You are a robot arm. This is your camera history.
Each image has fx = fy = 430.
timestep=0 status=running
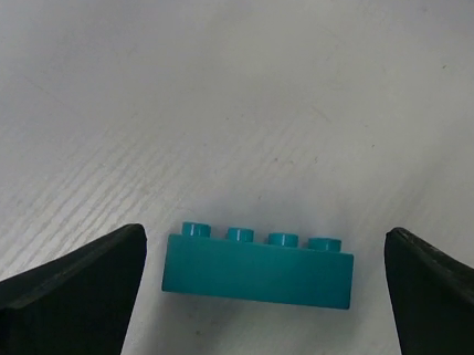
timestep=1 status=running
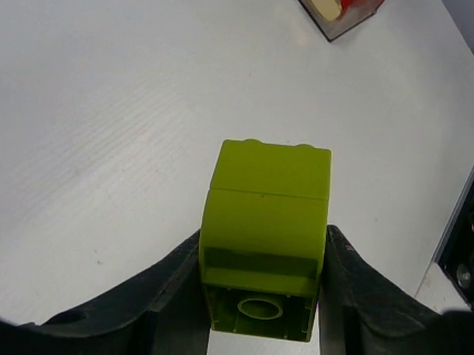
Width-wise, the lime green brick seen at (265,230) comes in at 3.1 cm.
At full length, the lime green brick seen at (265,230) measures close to 5.7 cm.
